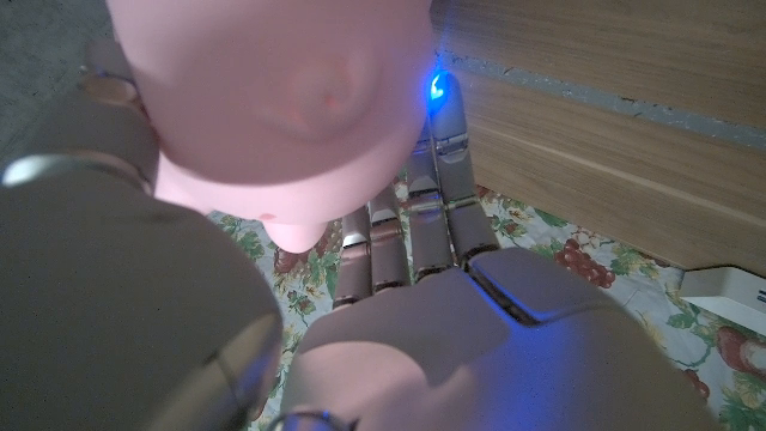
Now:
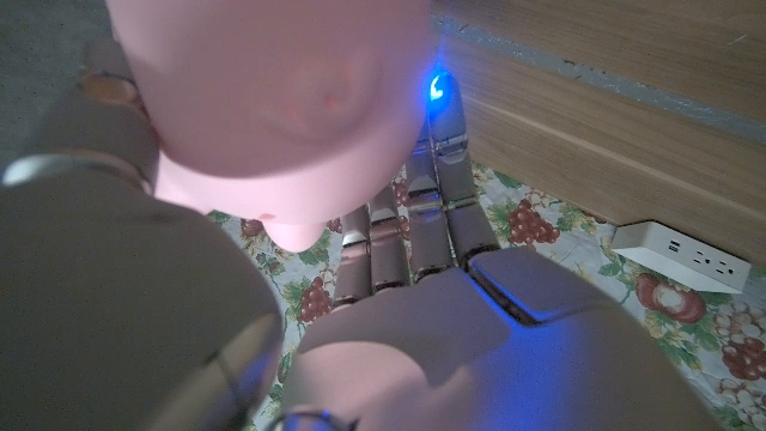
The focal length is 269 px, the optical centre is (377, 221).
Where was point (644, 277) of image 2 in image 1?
[726, 331]
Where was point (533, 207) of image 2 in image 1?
[581, 248]
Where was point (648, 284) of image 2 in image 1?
[732, 339]
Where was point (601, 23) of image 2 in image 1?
[667, 59]
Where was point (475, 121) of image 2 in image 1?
[514, 158]
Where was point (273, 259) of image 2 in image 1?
[304, 297]
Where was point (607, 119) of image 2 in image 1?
[673, 156]
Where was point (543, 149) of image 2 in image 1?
[594, 187]
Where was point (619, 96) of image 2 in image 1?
[688, 132]
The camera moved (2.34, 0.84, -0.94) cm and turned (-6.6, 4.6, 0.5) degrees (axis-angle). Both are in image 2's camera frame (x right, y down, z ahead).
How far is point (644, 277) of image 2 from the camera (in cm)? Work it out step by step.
In image 1: (726, 331)
Lens distortion: small, but non-square pixels can throw off triangulation
Depth ≈ 47.4 cm
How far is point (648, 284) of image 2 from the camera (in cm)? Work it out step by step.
In image 1: (732, 339)
Lens distortion: small, but non-square pixels can throw off triangulation
Depth ≈ 47.2 cm
